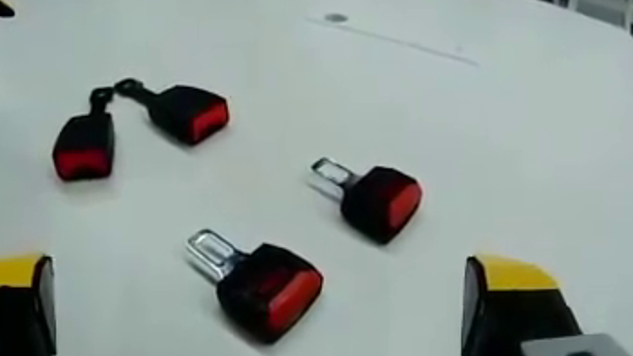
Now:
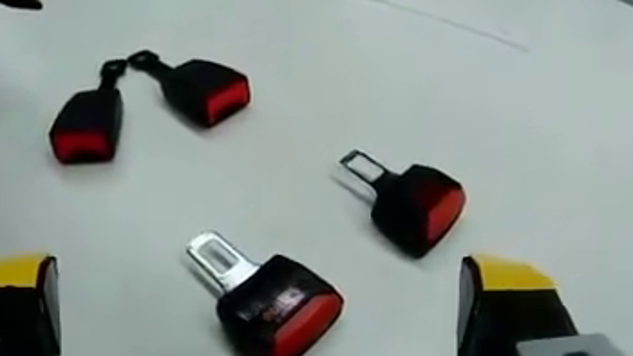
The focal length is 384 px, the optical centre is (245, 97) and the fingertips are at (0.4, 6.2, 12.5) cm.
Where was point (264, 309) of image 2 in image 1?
[258, 288]
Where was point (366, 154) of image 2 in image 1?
[333, 161]
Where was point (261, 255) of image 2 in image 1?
[250, 246]
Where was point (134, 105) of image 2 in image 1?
[124, 127]
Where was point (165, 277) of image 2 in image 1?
[167, 271]
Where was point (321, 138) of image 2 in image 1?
[292, 150]
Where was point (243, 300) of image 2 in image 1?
[239, 282]
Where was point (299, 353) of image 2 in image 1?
[290, 324]
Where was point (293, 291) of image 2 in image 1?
[282, 272]
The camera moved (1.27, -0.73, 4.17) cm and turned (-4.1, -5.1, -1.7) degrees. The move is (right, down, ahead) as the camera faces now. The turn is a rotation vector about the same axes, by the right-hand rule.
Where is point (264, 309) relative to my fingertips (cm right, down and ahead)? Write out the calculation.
In image 1: (258, 288)
Lens distortion: too large to triangulate
Depth ≈ 15.6 cm
Right of the camera ≈ 0.9 cm
Down from the camera ≈ 9.7 cm
From the fingertips = (right, down, depth) - fingertips = (0.9, 9.7, 15.6) - (0.4, 6.2, 12.5) = (0.5, 3.5, 3.1) cm
Between the fingers? no
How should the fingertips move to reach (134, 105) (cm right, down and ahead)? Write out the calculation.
In image 1: (124, 127)
Lens distortion: too large to triangulate
Depth ≈ 34.2 cm
Right of the camera ≈ -10.1 cm
Down from the camera ≈ 0.8 cm
From the fingertips = (right, down, depth) - fingertips = (-10.1, 0.8, 34.2) - (0.4, 6.2, 12.5) = (-10.5, -5.4, 21.7) cm
Between the fingers? no
